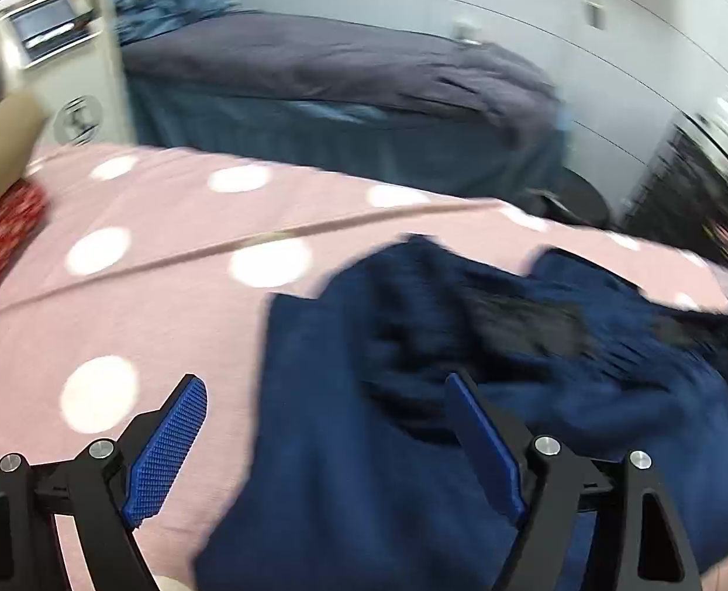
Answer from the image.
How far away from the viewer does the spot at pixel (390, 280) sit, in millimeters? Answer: Approx. 214 mm
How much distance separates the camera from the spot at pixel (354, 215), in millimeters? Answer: Approx. 382 mm
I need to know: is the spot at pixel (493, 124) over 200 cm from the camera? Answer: No
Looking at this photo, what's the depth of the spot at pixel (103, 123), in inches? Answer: Approx. 28.2 in
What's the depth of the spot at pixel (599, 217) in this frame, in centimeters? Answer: Approx. 94.3 cm
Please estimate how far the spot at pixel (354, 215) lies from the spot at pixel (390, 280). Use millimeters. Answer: Approx. 187 mm
